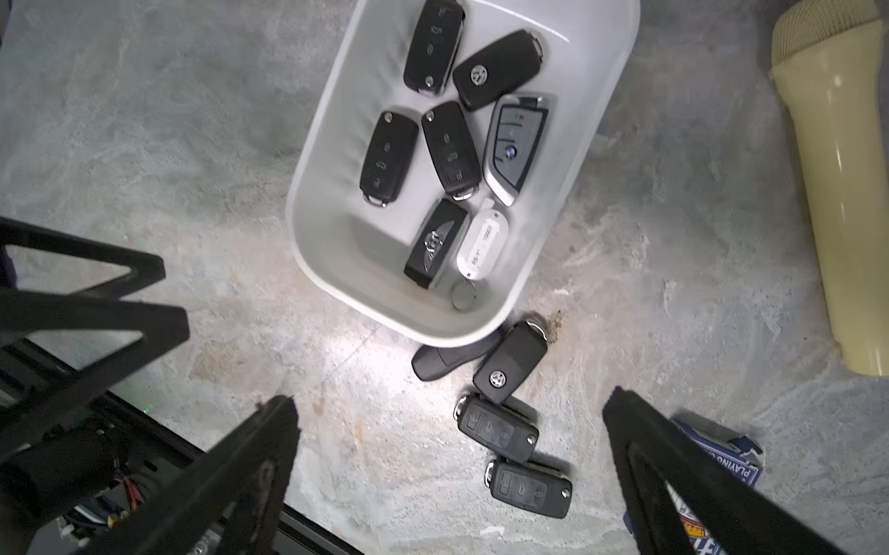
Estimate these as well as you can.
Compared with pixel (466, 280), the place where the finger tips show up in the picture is lower.
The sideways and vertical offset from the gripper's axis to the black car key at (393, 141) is 4.7 cm to the left and 6.5 cm up.
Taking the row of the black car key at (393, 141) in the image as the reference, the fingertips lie below it.
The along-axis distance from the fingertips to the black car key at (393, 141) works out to 21.2 cm.
